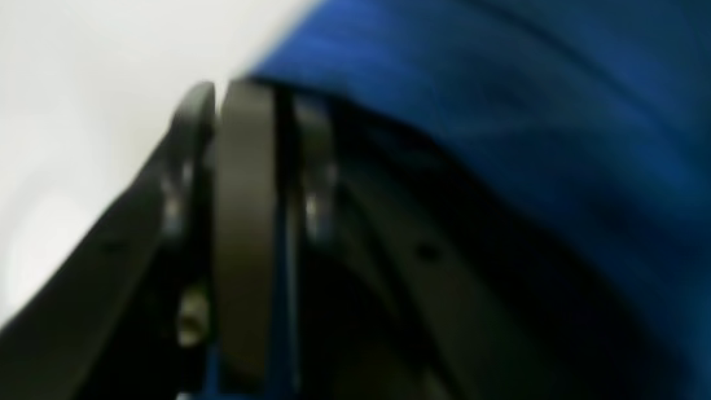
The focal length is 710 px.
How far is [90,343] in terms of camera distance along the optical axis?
2.60 inches

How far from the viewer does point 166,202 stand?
89 mm

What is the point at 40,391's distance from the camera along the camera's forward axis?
0.196ft

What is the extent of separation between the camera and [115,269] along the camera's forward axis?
0.08 metres

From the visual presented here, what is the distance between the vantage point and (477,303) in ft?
0.25
